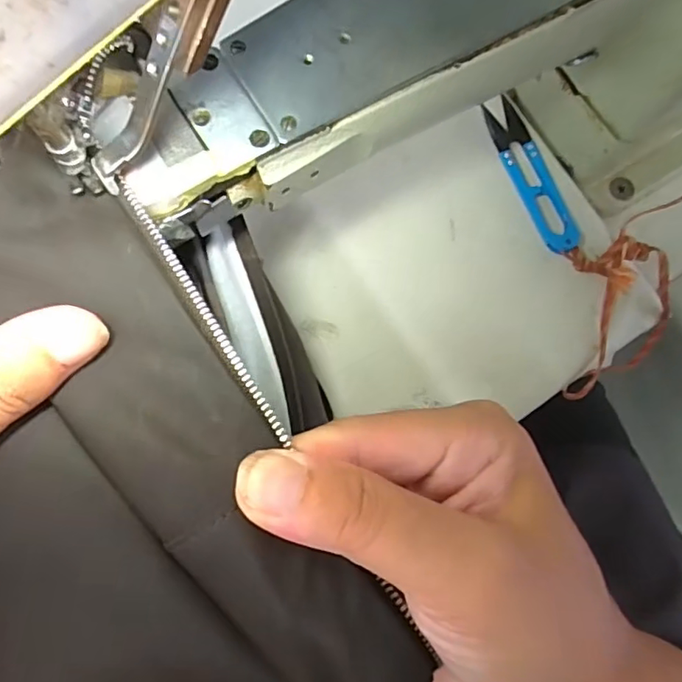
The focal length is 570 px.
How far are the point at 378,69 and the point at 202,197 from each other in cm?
7.4

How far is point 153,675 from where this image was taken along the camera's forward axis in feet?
0.534

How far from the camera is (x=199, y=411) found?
0.155 meters

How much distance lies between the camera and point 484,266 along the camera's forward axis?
32.5 centimetres

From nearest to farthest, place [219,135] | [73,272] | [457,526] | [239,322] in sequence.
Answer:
[457,526] → [73,272] → [219,135] → [239,322]

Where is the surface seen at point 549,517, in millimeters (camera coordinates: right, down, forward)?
(59, 50, 160)

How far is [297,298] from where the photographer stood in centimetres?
32.1

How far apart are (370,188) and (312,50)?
137 millimetres

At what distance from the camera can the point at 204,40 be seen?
0.461 ft

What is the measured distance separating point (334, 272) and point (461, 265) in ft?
0.241

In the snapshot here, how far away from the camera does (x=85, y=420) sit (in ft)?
0.524

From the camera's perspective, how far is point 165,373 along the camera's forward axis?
159 mm

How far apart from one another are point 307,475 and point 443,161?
24.0 cm

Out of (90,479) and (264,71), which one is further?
(264,71)

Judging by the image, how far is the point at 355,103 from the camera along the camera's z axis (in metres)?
0.193

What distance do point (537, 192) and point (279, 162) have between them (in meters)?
0.190

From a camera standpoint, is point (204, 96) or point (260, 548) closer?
point (260, 548)

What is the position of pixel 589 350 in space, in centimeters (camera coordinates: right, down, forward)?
(13.8, 0.5, 31.5)

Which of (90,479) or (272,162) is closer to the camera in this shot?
(90,479)

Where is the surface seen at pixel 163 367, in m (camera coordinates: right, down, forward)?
(-0.050, 0.008, 0.160)

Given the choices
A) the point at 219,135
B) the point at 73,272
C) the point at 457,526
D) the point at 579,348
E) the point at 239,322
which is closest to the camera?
the point at 457,526

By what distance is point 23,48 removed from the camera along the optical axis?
0.070 m

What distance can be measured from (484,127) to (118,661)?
314mm
